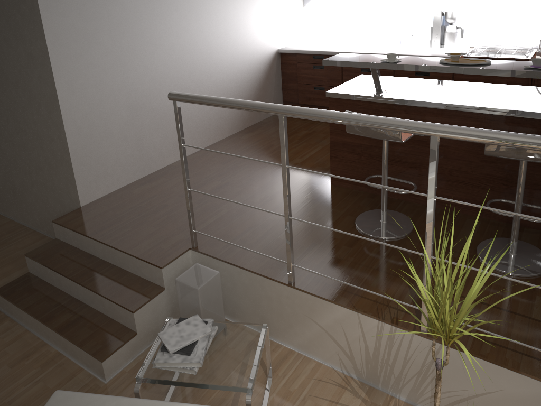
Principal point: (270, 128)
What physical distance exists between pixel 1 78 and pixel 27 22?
0.74 m

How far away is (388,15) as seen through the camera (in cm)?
549

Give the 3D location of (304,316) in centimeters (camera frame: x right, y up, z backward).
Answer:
(19, -106, -263)

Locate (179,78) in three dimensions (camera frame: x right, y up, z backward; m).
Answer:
(-0.87, 0.48, -4.43)

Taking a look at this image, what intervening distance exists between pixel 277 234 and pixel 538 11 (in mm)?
3565

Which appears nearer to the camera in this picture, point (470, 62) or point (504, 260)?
point (504, 260)

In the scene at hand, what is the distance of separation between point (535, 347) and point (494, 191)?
3.88ft

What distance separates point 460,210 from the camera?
3.26 meters

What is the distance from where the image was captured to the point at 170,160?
176 inches

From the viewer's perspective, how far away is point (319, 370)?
260 cm

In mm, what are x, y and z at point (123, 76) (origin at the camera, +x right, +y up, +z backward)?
(-1236, 441, -3886)

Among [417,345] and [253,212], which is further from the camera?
[253,212]

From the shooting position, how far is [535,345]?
210cm

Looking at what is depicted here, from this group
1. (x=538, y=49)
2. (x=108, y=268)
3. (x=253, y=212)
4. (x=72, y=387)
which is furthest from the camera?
(x=538, y=49)

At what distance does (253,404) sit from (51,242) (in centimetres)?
200

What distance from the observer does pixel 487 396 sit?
211 cm

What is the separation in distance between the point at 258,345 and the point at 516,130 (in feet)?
6.62

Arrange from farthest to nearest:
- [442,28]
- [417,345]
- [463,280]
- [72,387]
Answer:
1. [442,28]
2. [72,387]
3. [417,345]
4. [463,280]

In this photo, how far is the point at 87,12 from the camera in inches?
139

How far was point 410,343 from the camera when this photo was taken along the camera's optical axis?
7.42ft

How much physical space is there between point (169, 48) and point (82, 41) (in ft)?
2.94

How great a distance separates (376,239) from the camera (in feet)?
9.86

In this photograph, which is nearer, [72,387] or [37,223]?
[72,387]
